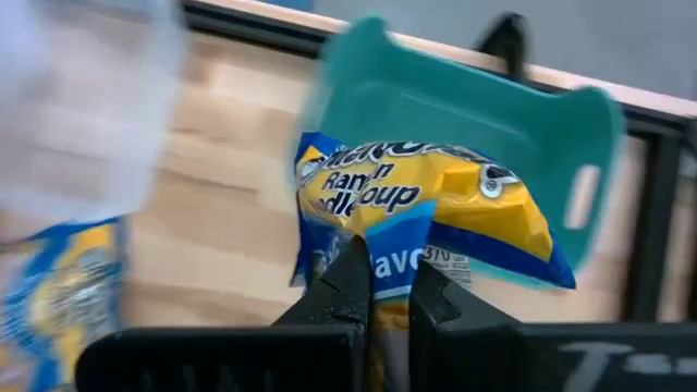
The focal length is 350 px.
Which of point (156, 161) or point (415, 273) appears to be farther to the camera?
point (156, 161)

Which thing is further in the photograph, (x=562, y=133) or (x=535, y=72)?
(x=535, y=72)

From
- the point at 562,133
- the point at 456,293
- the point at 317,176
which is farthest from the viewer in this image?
the point at 562,133

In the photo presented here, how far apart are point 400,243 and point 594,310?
0.310 m

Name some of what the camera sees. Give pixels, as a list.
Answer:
- blue-and-yellow packet (436,212)

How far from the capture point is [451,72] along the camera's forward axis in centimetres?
27.4

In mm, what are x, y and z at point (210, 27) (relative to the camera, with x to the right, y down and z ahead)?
(-121, -150, 310)

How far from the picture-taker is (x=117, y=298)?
0.925 ft

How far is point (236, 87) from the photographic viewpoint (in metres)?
0.313

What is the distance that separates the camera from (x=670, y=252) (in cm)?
29.2

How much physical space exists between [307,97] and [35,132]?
24.0 centimetres

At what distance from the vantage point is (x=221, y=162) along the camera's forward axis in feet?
1.009

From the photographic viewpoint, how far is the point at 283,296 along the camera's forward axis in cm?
29.9

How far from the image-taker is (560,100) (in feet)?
0.861

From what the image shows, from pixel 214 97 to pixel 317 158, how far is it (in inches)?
9.10

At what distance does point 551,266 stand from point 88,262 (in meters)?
0.319

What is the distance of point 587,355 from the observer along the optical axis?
0.035 metres

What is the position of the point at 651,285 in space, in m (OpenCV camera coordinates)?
(0.250, 0.073, 0.288)
